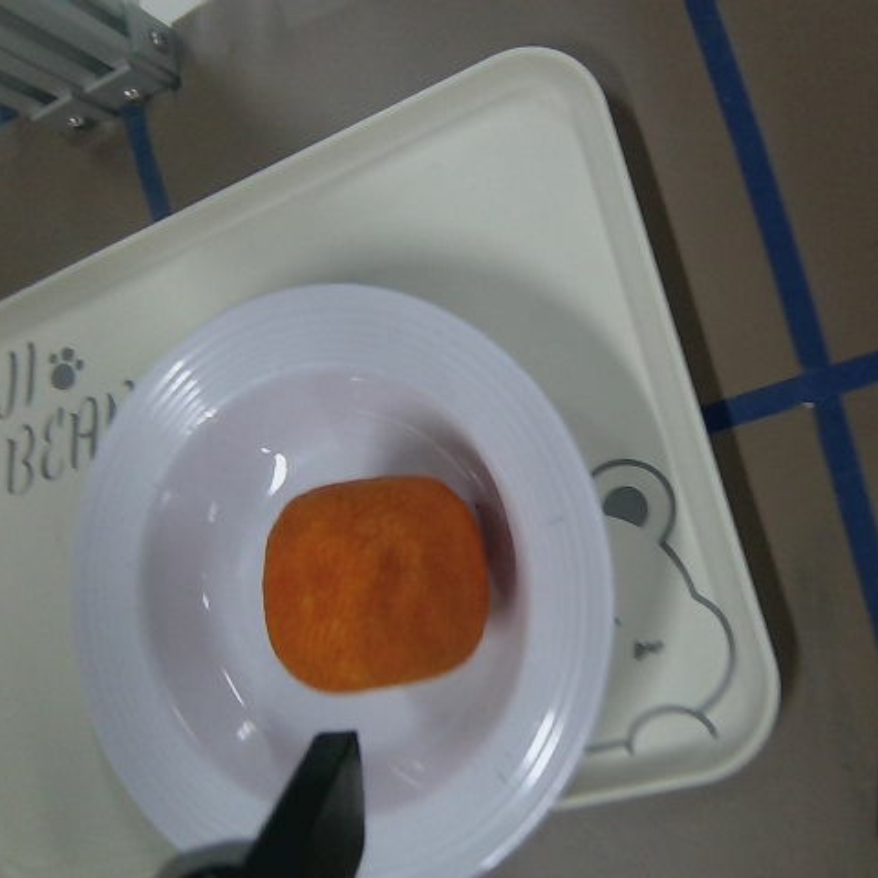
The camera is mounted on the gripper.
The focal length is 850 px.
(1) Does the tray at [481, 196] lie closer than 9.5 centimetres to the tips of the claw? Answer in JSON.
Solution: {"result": false}
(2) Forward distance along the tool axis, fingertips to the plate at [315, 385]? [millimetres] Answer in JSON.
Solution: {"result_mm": 166}
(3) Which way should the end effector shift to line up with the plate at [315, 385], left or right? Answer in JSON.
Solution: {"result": "left"}
